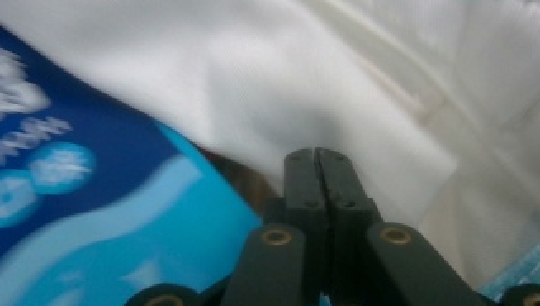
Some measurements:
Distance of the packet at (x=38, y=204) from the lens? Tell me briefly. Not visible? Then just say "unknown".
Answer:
From where the picture was taken, the packet at (x=38, y=204) is about 11.0 centimetres away.
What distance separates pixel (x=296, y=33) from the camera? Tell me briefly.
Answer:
The depth of pixel (x=296, y=33) is 12.0 centimetres.
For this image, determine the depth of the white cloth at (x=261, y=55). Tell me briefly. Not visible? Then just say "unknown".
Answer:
In camera coordinates, the white cloth at (x=261, y=55) has a depth of 11.7 centimetres.
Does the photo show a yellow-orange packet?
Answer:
No
